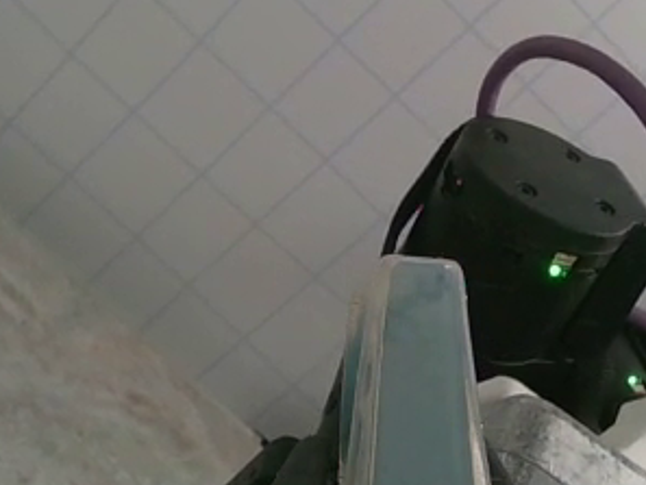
Question: depth of the spot at x=420, y=329
I need it in centimeters. Answer in a sentence.
Answer: Along the camera's viewing axis, the spot at x=420, y=329 is 9.1 cm out.

Question: Which is closer: the spot at x=586, y=231, the spot at x=249, y=372? Answer in a sentence.
Answer: Measured from the camera, the closer of the spot at x=586, y=231 and the spot at x=249, y=372 is the spot at x=586, y=231.

Question: How far is the spot at x=401, y=157 from where the picture was taken, in centimeters? Answer in a sentence.
Answer: The picture puts the spot at x=401, y=157 at a depth of 71.5 cm.

